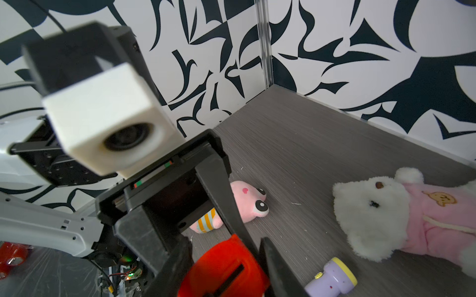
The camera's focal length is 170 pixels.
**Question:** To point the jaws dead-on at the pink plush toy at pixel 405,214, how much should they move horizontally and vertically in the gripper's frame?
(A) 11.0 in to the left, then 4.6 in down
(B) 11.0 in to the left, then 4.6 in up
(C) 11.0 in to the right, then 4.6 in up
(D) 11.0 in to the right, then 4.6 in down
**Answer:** D

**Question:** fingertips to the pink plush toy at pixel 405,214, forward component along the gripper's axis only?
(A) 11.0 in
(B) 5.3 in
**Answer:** B

